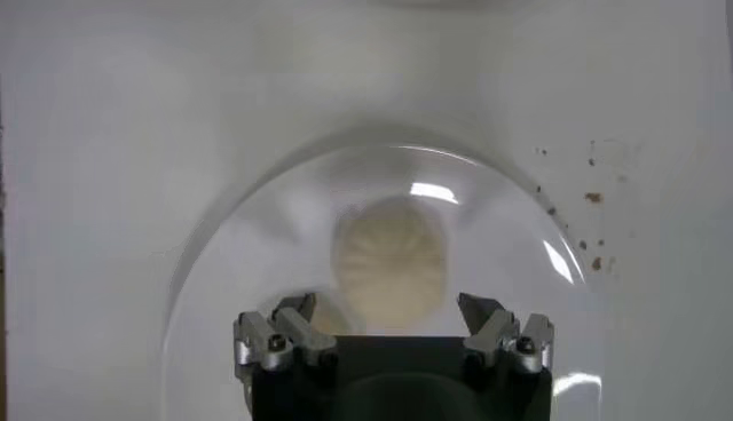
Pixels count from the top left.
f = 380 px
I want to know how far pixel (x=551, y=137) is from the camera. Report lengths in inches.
11.9in
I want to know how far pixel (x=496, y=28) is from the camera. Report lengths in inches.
11.7in
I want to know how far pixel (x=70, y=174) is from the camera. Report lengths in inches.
10.0in
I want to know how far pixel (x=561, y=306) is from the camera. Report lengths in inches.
11.6in
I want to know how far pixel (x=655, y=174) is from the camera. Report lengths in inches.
12.4in
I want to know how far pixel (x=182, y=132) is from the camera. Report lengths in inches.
10.4in
